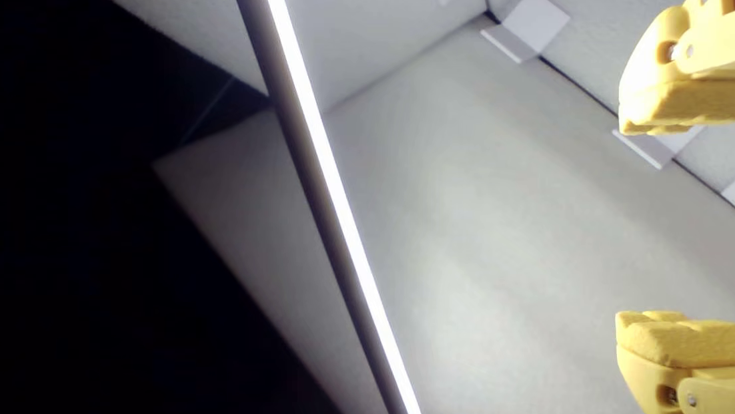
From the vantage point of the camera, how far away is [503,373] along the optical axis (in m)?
0.473

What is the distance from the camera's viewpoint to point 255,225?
59.4 centimetres

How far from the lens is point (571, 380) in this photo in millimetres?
472

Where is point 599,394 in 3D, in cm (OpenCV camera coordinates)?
(21.6, 17.5, 46.7)

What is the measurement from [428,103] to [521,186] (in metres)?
0.174

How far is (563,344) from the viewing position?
0.491m

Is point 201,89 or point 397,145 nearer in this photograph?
point 397,145

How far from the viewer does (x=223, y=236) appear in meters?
0.591

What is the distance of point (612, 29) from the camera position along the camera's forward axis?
716 millimetres

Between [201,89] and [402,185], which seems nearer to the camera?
[402,185]

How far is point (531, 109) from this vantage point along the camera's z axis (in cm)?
70.6

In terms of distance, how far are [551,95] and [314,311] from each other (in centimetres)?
46.2

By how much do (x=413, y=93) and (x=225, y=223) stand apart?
0.309m

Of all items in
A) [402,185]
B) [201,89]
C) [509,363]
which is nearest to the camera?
[509,363]

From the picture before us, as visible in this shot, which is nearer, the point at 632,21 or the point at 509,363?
the point at 509,363

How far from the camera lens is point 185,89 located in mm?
1306

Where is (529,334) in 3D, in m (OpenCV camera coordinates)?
(0.161, 0.126, 0.493)

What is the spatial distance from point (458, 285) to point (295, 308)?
177mm

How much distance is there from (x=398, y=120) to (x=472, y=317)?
0.932 ft

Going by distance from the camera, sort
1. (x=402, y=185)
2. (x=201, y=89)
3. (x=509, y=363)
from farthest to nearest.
1. (x=201, y=89)
2. (x=402, y=185)
3. (x=509, y=363)

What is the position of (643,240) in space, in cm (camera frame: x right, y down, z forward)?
(32.0, 3.9, 58.8)

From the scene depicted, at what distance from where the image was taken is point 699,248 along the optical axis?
60.5 centimetres

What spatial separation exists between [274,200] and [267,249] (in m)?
0.066
